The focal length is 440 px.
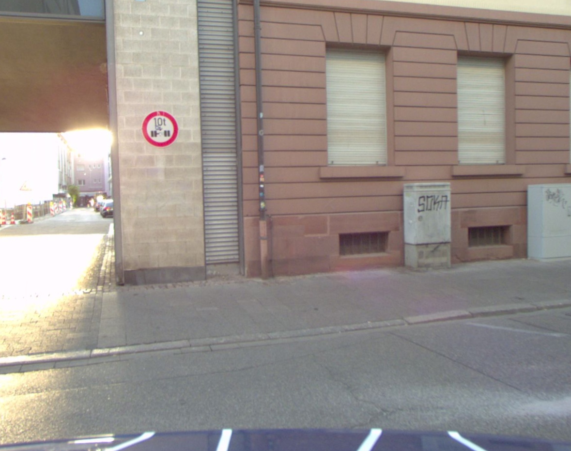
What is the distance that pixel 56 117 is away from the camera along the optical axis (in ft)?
44.1

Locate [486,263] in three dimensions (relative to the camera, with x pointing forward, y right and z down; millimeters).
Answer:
(8988, 3696, 710)

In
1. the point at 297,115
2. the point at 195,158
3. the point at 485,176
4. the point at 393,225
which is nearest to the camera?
the point at 195,158

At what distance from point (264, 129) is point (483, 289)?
4.36m

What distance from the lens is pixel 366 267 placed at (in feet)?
26.4

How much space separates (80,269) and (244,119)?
17.5 ft

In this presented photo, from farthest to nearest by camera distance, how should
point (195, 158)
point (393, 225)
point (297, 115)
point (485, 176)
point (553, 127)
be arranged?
point (553, 127) > point (485, 176) > point (393, 225) > point (297, 115) > point (195, 158)

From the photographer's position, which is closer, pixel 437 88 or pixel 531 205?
pixel 437 88

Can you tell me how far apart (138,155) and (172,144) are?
0.57 m

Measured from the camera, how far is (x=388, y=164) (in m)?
8.39

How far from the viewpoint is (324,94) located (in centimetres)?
760

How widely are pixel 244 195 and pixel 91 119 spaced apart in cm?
961

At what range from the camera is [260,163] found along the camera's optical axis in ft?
23.2

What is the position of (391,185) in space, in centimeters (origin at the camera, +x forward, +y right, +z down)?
(823, 182, -74)

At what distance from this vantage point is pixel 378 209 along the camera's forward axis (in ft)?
26.7

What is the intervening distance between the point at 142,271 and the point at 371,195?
13.8 feet

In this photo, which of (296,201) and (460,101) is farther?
(460,101)

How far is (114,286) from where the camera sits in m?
6.57

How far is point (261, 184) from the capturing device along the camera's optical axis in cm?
705

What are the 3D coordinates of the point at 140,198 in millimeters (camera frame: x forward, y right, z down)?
(6632, -2314, -419)

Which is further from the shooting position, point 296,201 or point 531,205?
point 531,205

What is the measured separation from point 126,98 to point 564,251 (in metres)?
8.54

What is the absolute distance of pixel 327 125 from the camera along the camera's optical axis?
7913 millimetres
